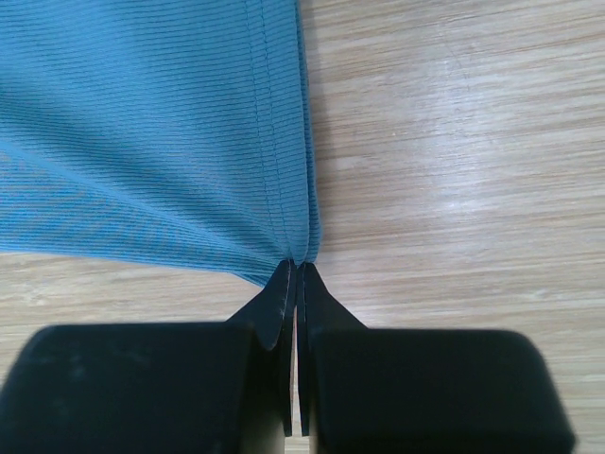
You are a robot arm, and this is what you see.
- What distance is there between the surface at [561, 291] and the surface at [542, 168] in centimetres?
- 5.9cm
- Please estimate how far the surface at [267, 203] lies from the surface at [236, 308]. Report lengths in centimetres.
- 6.1cm
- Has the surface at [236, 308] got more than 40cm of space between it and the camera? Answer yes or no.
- No
